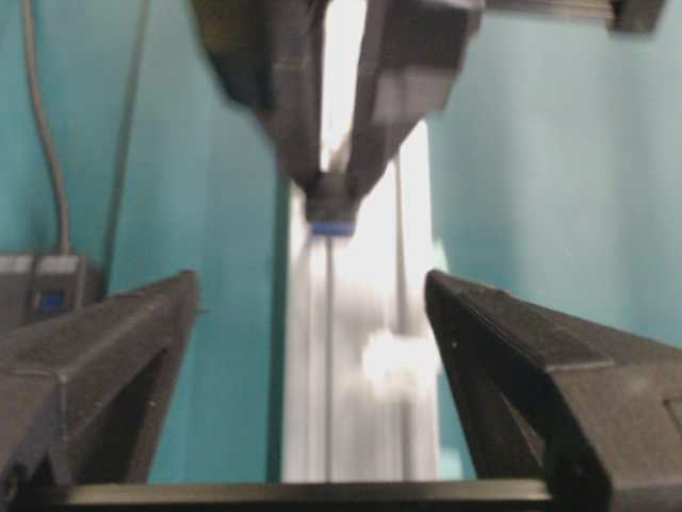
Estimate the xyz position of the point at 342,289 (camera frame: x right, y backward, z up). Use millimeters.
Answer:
(6, -286, -15)

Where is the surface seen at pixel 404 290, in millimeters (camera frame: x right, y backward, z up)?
(32, -282, -16)

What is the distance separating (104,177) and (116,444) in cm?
23.4

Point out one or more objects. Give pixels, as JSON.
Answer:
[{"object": "plug", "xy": [333, 213]}]

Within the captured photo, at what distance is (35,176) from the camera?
336 millimetres

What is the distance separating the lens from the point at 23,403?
80 millimetres

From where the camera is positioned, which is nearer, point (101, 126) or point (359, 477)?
point (359, 477)

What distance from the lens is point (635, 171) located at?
0.32 m

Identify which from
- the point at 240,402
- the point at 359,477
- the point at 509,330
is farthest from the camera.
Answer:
the point at 240,402

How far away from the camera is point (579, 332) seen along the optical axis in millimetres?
98

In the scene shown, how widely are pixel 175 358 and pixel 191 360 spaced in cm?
16.4

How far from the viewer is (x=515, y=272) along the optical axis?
304 millimetres

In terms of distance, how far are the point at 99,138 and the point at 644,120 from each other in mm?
267

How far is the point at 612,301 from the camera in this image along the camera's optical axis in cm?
29.8

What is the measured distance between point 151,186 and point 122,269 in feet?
0.14

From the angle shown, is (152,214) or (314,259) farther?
(152,214)

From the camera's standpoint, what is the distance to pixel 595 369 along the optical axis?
0.277 feet

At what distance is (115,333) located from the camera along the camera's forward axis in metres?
0.10
